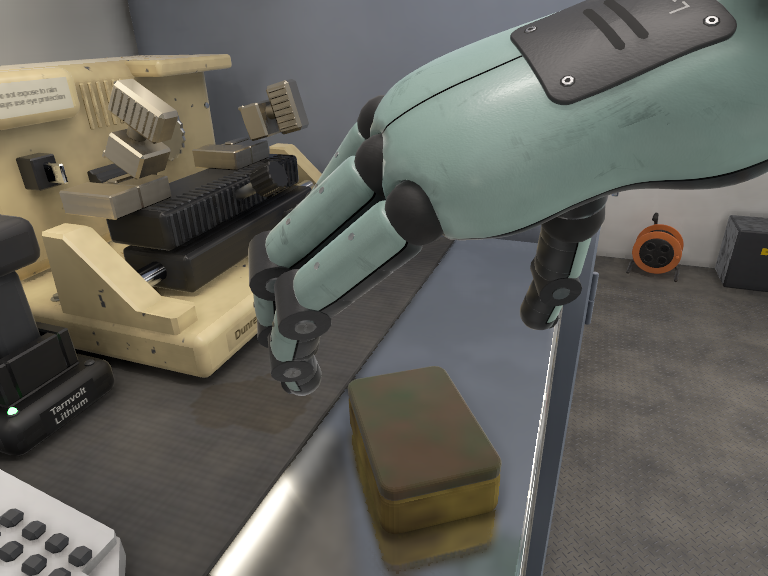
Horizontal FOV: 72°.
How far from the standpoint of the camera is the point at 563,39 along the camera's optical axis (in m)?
0.124

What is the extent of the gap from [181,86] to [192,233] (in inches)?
9.81

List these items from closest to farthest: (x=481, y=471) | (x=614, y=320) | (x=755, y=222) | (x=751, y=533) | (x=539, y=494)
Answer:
(x=481, y=471) < (x=539, y=494) < (x=751, y=533) < (x=614, y=320) < (x=755, y=222)

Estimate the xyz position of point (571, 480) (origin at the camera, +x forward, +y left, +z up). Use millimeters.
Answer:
(1637, -580, -595)

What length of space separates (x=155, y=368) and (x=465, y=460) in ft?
0.832

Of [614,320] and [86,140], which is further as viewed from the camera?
[614,320]

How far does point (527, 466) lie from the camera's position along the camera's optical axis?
1.012 feet

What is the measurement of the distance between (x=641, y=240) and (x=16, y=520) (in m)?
3.060

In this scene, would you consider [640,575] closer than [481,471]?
No

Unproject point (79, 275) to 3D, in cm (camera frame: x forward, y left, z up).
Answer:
(37.7, 21.7, 0.9)

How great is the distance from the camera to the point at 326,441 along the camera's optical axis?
331mm

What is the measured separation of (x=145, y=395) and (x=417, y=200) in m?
0.319

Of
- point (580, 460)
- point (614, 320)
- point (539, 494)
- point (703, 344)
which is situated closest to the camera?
point (539, 494)

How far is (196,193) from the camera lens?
0.441 m

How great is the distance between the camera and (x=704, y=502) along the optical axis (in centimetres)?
155.1

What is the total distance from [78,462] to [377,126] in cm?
29.1

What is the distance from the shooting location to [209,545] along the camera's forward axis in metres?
0.263

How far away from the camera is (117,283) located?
0.375m

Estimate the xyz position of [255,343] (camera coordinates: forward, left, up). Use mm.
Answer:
(431, 105, -45)

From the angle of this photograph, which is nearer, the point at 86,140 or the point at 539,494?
the point at 86,140

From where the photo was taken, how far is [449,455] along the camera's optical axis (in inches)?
10.78

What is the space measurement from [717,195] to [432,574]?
3.200 meters

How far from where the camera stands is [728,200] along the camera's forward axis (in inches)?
111.54
